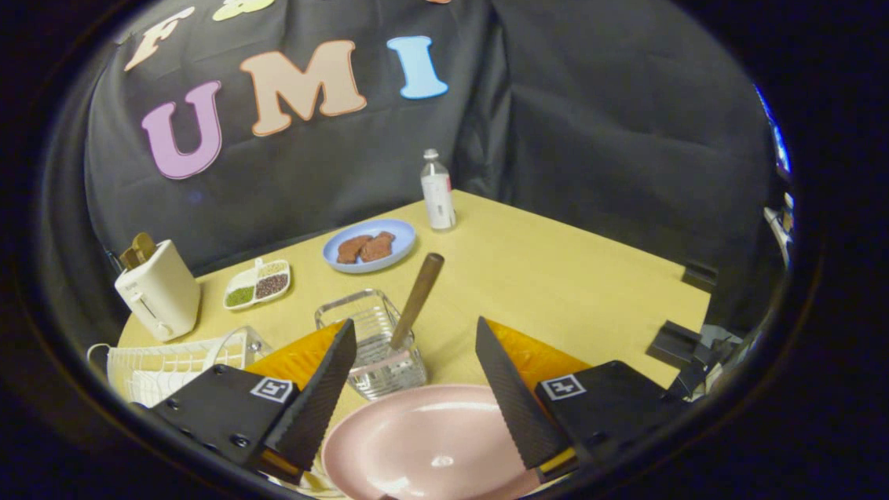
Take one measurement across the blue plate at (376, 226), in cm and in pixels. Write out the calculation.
Actual size ≈ 20.8 cm
Opposite edges: (324, 257), (416, 235)
Size in the image = sqrt((416 - 324)^2 + (257 - 235)^2) = 95 px
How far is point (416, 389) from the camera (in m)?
0.194
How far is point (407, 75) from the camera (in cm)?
76.3
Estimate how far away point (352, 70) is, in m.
0.677
